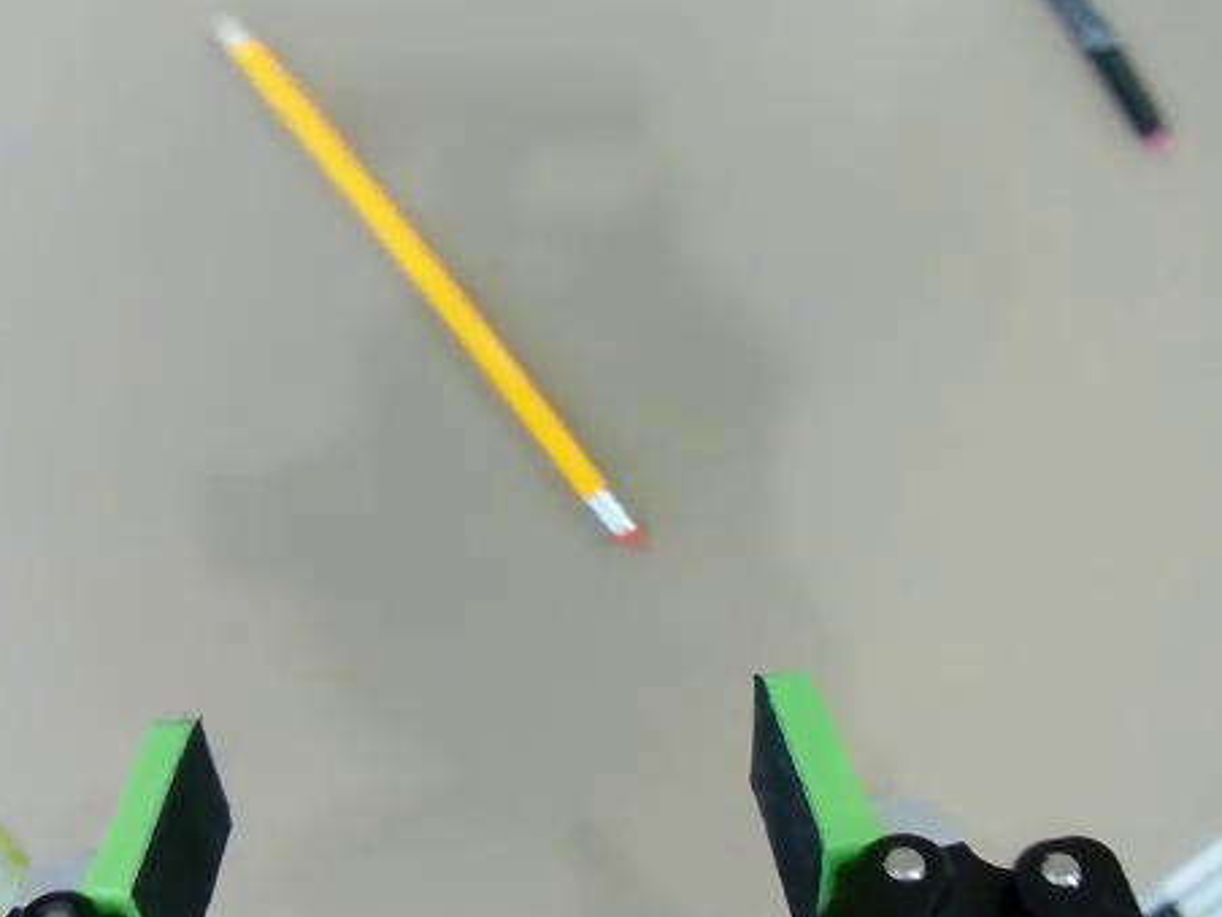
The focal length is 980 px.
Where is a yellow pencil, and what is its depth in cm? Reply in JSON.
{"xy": [252, 55], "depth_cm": 24.7}
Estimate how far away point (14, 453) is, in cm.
28.9
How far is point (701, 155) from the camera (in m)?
0.248
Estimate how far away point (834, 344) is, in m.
0.256
